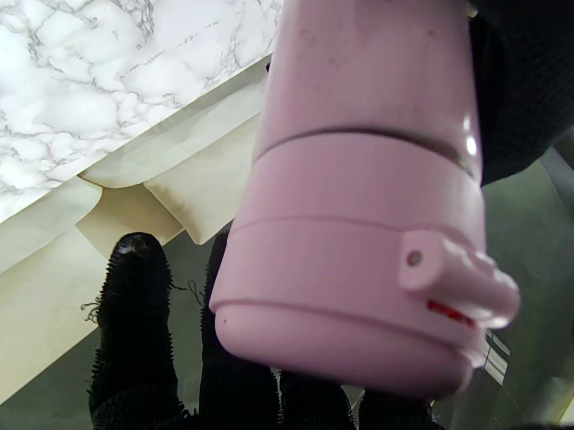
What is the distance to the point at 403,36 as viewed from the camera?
86 mm

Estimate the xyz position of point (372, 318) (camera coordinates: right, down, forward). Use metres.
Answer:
(0.018, 0.022, 0.067)

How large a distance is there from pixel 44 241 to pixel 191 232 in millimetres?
214

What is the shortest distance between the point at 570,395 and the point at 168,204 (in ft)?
3.450

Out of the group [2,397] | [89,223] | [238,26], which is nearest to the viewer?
[238,26]

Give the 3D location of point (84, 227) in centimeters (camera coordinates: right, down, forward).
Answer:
(-32.4, 2.0, 54.3)

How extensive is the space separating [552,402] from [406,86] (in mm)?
1023

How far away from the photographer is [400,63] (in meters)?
0.085

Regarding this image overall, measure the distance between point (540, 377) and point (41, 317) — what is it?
1046mm

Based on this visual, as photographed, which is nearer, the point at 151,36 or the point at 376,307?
the point at 376,307

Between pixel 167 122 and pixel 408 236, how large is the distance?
0.600 meters

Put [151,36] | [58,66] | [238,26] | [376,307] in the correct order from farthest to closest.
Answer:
[238,26] > [151,36] > [58,66] > [376,307]

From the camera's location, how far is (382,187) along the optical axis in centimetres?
7.4

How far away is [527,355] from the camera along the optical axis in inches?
29.99

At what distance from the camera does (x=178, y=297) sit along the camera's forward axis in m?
0.569

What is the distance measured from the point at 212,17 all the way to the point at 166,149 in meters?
0.307

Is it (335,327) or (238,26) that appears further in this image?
(238,26)

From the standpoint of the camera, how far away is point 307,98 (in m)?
0.088

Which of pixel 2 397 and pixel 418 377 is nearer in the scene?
pixel 418 377

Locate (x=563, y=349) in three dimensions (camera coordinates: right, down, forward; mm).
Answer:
(739, 359, 811)

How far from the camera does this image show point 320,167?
0.258ft

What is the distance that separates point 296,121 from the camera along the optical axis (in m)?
0.087

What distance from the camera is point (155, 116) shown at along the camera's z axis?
17.41 inches
